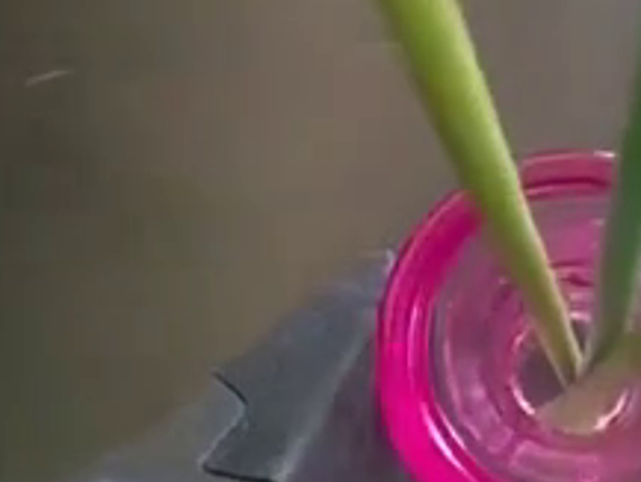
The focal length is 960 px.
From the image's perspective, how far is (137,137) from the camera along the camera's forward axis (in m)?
0.230

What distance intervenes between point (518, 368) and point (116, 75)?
0.546 ft

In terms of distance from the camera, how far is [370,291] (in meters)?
0.093

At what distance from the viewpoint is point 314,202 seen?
219 mm

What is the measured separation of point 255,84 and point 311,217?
1.38 inches

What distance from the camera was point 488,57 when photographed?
0.219m

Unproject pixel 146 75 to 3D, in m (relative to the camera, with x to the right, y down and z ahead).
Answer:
(-0.040, -0.039, 0.233)

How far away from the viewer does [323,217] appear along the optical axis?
8.58 inches

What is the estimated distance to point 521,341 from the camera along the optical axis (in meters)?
0.091

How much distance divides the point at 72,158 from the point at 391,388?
0.163 meters

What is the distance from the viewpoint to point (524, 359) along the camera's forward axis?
0.296ft

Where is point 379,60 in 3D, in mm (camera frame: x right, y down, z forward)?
(14, -42, 223)

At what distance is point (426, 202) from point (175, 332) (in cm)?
6.1

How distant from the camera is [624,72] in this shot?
0.696 ft

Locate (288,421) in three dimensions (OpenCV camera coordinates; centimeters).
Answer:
(-0.2, 1.2, 7.0)

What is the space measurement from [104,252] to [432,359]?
14.9 cm

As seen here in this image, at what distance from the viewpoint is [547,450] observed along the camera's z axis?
0.281 feet

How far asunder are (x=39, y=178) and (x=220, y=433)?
17.5cm
